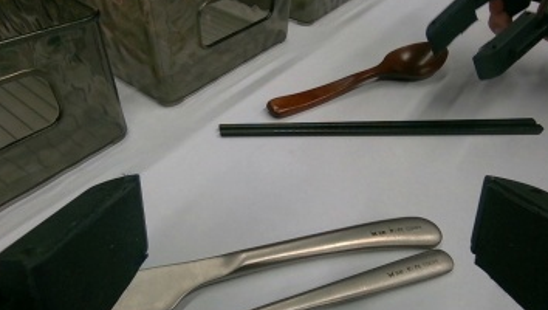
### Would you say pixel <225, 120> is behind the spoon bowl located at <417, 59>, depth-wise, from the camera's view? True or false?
False

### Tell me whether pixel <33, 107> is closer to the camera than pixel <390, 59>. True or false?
True

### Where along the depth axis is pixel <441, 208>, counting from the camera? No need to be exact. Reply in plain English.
Depth: 20 cm.

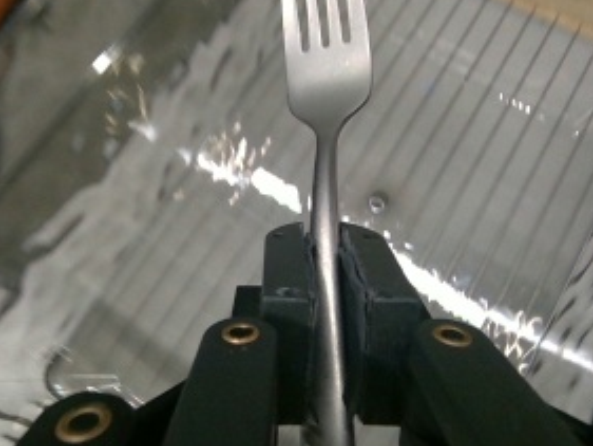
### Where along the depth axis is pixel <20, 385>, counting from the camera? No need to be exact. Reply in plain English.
Depth: 17 cm.

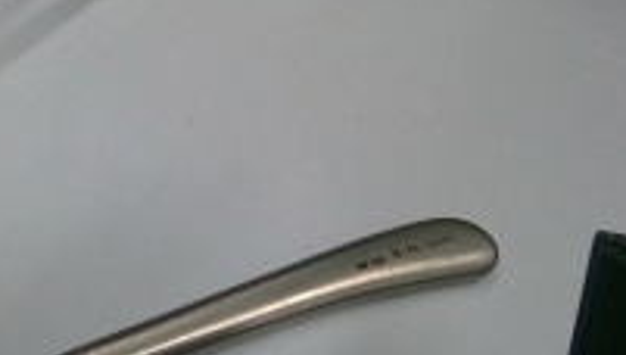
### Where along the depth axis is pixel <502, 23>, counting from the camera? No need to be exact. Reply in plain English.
Depth: 27 cm.

